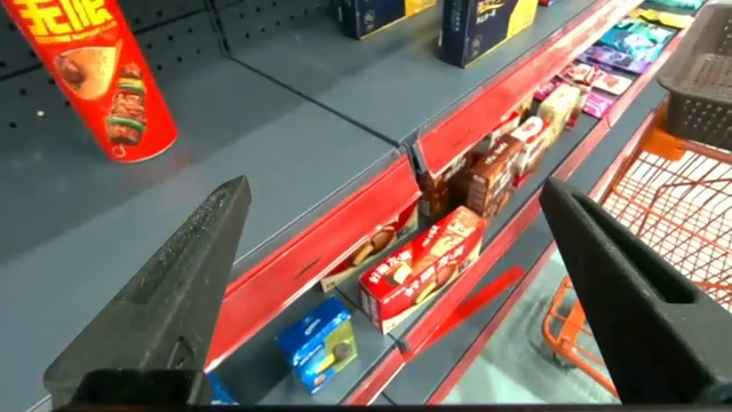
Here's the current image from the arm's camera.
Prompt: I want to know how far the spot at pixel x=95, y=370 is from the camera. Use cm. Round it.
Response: 6

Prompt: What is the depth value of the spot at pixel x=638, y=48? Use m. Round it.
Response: 1.10

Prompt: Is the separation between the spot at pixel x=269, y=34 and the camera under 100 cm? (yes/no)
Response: Yes

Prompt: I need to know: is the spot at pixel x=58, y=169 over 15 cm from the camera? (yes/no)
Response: Yes

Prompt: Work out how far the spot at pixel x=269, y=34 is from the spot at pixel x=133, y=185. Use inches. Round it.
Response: 11

